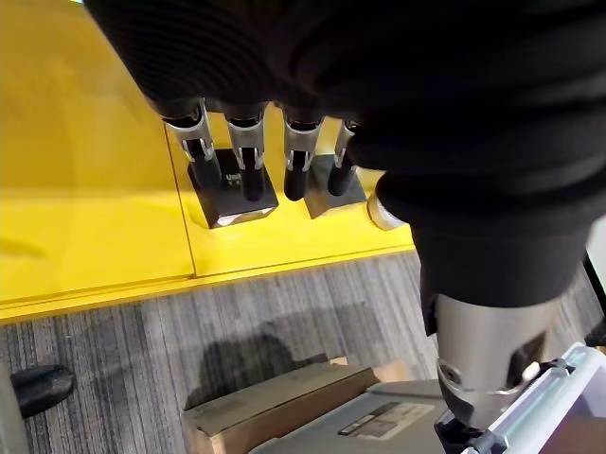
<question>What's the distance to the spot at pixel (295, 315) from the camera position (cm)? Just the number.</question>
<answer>68.7</answer>
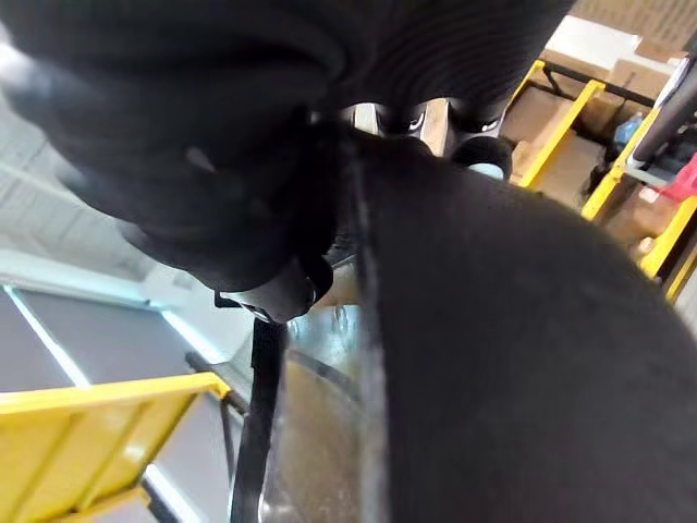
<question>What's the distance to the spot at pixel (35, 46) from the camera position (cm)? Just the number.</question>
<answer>4.1</answer>
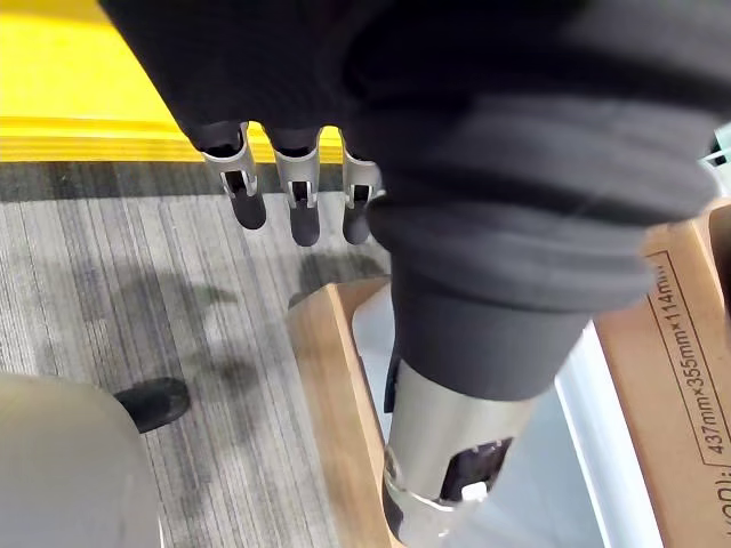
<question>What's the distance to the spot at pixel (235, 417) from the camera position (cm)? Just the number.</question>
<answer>54.3</answer>
